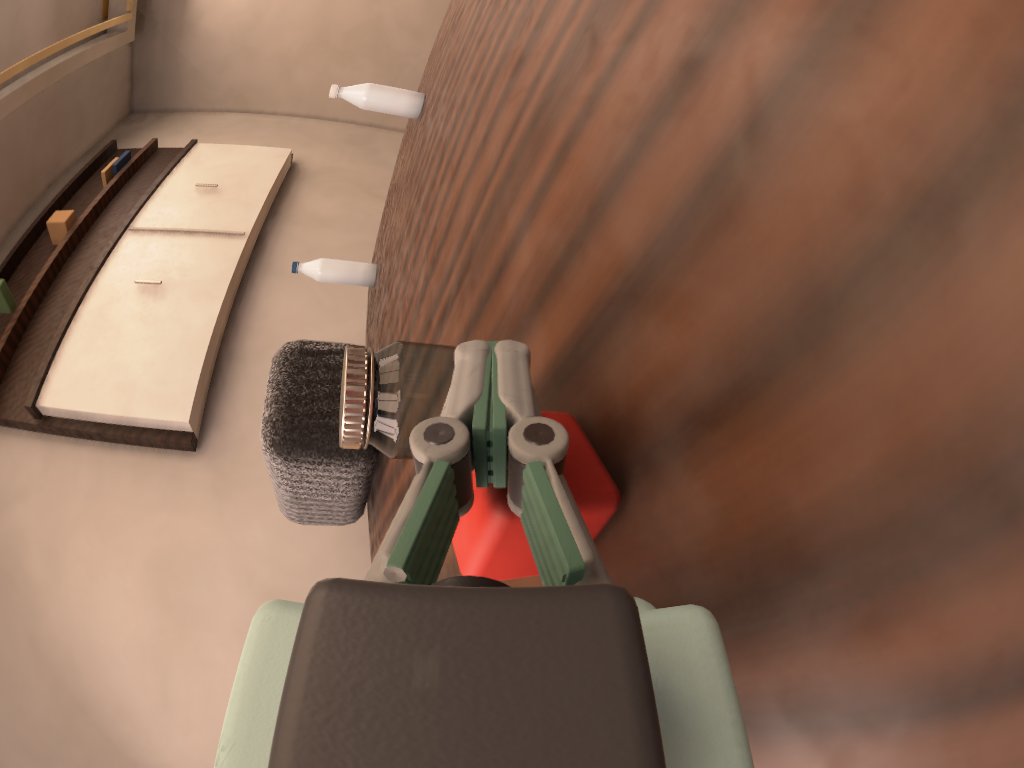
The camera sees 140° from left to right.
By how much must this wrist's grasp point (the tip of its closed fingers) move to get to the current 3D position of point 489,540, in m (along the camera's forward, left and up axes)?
(-0.010, 0.001, -0.046)

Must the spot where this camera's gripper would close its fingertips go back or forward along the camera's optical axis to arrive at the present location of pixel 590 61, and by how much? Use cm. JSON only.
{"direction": "forward", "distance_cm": 3.5}

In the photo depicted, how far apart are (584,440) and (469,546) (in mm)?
58

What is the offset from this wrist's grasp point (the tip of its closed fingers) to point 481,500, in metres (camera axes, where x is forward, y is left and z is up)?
(-0.009, 0.003, -0.033)

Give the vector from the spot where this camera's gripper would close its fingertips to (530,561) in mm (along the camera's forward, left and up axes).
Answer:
(5, -13, -61)

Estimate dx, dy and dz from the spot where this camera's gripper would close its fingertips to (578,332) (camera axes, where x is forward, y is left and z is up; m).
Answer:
(0.039, -0.035, 0.025)

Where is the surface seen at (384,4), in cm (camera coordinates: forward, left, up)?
(195.8, 87.8, 261.3)

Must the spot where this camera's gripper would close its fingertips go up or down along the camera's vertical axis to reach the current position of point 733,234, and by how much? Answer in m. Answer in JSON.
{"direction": "up", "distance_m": 0.046}

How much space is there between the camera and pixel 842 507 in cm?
7.0

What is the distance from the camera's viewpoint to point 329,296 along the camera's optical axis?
1640 millimetres

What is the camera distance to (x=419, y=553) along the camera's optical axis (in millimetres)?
78

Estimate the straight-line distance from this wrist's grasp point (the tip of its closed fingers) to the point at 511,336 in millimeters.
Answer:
106

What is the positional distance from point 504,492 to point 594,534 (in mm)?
44

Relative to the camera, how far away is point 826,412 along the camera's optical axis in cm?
7.7

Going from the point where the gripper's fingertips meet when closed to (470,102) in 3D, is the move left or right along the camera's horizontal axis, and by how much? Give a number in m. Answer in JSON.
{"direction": "left", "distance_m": 0.038}

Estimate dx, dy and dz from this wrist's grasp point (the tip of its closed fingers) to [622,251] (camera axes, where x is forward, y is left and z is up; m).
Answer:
(0.014, -0.048, 0.053)

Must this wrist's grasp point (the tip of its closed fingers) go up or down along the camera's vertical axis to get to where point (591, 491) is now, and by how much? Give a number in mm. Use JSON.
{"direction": "down", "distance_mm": 32}

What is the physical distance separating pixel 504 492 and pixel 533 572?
0.158 feet

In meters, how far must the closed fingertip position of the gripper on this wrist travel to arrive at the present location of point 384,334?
0.70

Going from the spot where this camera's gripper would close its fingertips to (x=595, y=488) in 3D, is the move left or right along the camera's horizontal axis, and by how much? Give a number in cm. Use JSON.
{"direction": "right", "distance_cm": 3.4}
